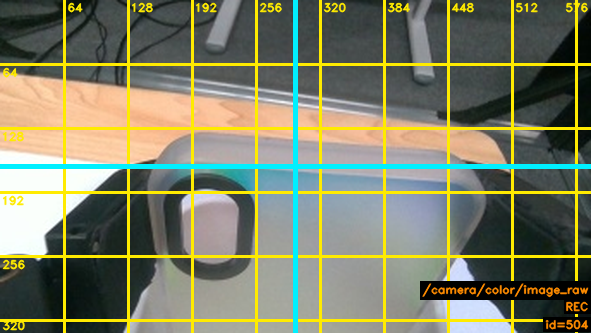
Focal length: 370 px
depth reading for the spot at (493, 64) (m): 1.49
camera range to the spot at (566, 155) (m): 1.23
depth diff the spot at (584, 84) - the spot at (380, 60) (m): -0.37
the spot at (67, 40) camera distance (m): 1.27
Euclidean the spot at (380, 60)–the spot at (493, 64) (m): 0.46
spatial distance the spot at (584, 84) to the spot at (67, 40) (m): 1.62
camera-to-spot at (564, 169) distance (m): 1.19
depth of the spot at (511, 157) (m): 1.21
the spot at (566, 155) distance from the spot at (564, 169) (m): 0.06
